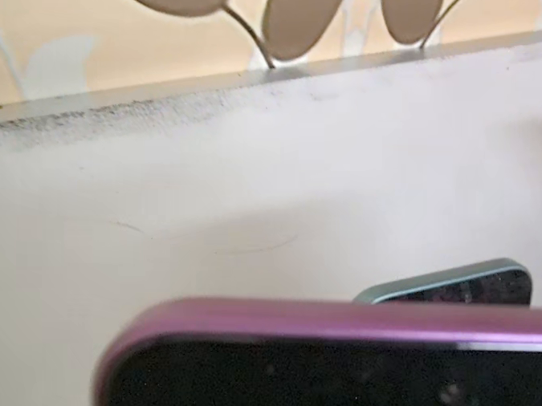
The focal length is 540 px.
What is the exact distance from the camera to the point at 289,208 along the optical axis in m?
0.399

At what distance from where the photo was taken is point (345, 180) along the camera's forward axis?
419 millimetres

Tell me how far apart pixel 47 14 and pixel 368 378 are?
1.360ft

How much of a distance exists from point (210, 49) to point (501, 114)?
0.258 metres

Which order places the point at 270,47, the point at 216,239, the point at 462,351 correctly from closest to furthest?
1. the point at 462,351
2. the point at 216,239
3. the point at 270,47

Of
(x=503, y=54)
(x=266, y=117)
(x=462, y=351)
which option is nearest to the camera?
(x=462, y=351)

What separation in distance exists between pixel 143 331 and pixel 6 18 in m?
0.400

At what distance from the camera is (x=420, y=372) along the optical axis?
0.061m

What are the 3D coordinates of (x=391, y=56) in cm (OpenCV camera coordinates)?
(11.9, -12.8, 53.3)

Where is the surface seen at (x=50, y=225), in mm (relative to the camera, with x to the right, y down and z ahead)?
(-135, 18, 375)

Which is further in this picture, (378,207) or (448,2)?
(448,2)

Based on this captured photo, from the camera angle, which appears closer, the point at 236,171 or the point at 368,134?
the point at 236,171

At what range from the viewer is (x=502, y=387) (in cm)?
5.9

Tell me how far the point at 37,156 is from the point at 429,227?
27.6cm

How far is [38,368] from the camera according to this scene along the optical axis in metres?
0.317

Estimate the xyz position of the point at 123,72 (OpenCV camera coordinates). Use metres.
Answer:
(-0.108, -0.089, 0.472)

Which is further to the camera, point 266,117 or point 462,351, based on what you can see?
point 266,117

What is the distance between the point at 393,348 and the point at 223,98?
16.13 inches

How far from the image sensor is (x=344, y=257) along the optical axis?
37.7 centimetres

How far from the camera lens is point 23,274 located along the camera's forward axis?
0.353m

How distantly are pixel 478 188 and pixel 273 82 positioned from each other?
0.188 metres

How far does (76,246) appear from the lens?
0.367 m

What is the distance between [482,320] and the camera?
0.061 m
